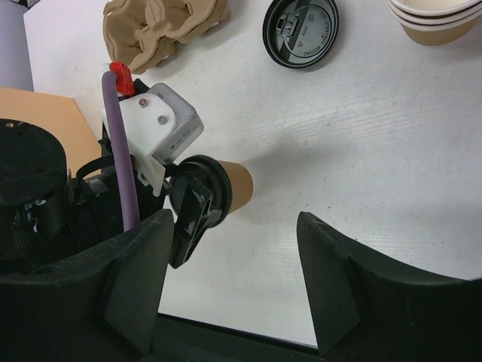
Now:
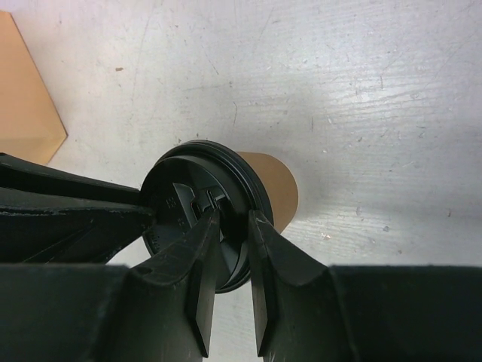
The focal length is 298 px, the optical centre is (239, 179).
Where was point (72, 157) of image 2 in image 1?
hidden
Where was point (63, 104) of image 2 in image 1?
hidden
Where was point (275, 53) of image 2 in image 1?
[234, 110]
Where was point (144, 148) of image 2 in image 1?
hidden
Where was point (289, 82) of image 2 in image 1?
[243, 124]
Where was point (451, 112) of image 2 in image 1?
[315, 131]
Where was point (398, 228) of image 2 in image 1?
[303, 192]
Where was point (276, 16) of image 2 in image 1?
[233, 92]
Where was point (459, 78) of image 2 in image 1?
[315, 115]
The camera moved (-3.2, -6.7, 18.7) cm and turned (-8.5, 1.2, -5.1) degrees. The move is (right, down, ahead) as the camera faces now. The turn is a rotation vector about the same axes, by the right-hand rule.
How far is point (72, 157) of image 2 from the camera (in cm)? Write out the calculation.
Same point in image 1: hidden, so can't triangulate
Depth ≈ 39.4 cm
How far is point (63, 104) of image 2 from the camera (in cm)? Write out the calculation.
Same point in image 1: hidden, so can't triangulate
Depth ≈ 38.6 cm
